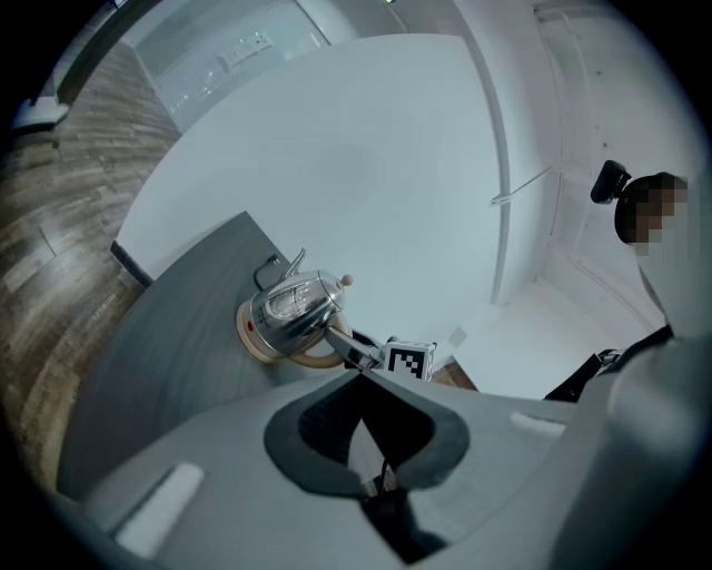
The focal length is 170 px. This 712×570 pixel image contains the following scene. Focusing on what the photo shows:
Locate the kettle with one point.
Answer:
(293, 312)

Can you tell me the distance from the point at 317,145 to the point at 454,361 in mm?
2255

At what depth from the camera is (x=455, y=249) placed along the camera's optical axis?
1002 millimetres

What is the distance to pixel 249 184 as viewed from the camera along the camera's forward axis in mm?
509

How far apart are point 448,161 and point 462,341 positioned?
1673 millimetres

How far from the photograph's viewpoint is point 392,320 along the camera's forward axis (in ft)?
3.893

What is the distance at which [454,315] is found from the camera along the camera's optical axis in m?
1.458

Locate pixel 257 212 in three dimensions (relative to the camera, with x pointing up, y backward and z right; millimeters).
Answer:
(293, -572, -400)

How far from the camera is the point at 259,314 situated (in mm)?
282

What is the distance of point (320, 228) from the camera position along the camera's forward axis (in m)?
0.693

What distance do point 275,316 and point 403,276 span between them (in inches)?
32.56

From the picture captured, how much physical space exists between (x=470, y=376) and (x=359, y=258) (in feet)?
5.421

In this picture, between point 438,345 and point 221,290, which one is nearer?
point 221,290

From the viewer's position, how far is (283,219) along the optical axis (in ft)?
2.042

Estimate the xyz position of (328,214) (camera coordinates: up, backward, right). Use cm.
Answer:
(30.5, -67.0, -12.7)

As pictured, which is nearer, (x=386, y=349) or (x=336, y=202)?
(x=386, y=349)

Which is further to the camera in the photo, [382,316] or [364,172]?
[382,316]

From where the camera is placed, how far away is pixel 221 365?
20.2 cm
